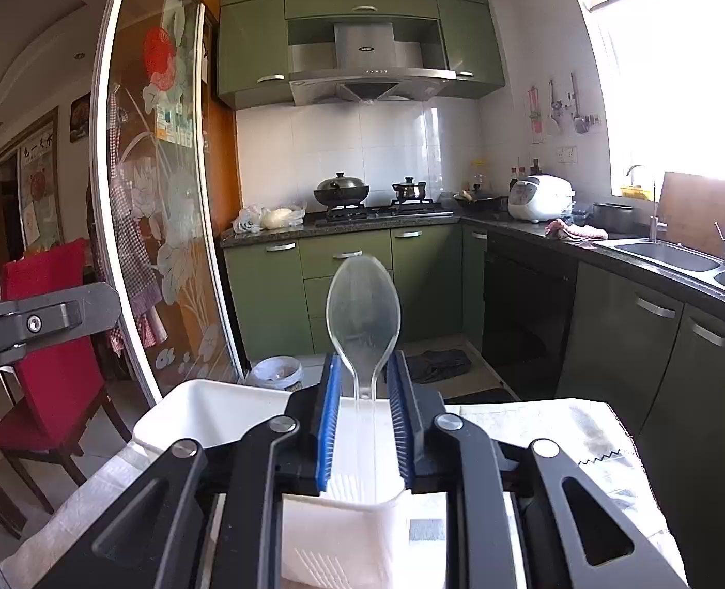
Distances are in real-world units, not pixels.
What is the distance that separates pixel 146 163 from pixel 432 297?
1.51m

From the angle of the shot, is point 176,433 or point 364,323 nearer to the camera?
point 364,323

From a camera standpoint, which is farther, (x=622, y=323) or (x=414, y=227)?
(x=414, y=227)

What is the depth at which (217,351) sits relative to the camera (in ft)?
4.54

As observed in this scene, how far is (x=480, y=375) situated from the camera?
1535mm

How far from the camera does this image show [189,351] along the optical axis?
1086mm

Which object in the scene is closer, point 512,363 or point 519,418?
point 519,418

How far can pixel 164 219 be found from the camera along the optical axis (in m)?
0.97

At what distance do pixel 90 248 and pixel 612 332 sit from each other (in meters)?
1.66

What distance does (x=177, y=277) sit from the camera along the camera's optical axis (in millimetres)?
1059

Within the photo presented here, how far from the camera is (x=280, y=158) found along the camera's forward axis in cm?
191.3

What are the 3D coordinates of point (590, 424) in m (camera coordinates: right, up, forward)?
(0.265, -0.153, 0.277)

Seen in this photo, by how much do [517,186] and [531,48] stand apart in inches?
38.61

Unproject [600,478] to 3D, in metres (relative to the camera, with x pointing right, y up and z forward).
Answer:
(0.231, -0.181, 0.205)

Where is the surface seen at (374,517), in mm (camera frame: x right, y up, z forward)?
(5, -80, 94)

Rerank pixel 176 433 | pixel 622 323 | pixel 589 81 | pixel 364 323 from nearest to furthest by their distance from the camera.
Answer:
1. pixel 364 323
2. pixel 176 433
3. pixel 622 323
4. pixel 589 81

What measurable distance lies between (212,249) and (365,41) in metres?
1.49

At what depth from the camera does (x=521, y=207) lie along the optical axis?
1.26 meters

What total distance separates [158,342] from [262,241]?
2.646ft

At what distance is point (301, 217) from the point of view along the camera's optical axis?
1.78m

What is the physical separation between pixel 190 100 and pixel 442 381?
1858mm

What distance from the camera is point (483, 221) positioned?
1.38 meters

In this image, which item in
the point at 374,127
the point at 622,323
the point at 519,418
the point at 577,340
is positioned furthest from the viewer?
the point at 374,127
